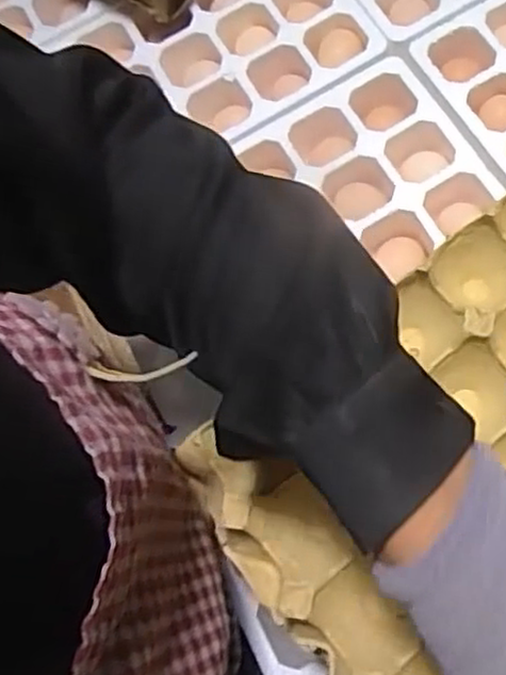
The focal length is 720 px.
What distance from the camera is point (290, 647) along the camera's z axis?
470 millimetres

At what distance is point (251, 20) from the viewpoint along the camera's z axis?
2.090 ft

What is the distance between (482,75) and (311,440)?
1.344 ft

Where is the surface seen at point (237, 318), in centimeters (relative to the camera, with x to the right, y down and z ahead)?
(-0.4, -0.8, 26.8)

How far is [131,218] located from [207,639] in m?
0.188

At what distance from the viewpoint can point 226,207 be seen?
28.8cm

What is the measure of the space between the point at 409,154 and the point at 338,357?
13.86 inches

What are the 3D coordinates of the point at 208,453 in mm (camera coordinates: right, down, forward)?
(-20, 57, 386)

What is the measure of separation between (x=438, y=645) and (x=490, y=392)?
15.0 cm

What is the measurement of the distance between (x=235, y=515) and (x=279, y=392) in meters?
0.122

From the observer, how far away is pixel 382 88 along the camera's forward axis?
57.3 cm

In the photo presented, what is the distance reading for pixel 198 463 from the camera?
0.387 meters

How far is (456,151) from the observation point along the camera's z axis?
1.740 feet

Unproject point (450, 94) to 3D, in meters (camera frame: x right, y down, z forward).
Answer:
(0.156, -0.194, 0.540)

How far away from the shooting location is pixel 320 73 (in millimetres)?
579

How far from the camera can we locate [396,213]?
0.527 metres

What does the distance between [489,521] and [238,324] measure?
11.2cm

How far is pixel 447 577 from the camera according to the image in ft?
0.786
